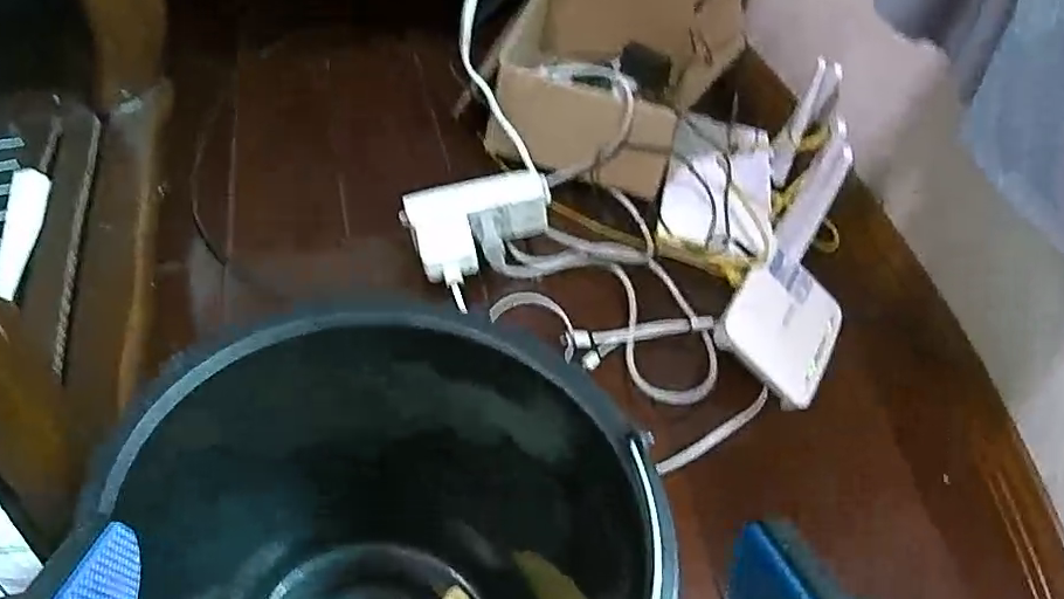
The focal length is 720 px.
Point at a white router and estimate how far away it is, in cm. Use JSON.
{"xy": [782, 317], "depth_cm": 61.1}
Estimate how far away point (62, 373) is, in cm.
47.6
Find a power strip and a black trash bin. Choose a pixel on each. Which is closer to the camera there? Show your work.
Power strip: at (484, 218), depth ≈ 65.2 cm
Black trash bin: at (630, 446), depth ≈ 29.1 cm
Depths: 29.1 < 65.2
Closer: black trash bin
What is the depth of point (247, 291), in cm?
64.9
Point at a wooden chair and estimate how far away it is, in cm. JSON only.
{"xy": [98, 118], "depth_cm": 66.3}
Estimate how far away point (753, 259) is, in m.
0.651
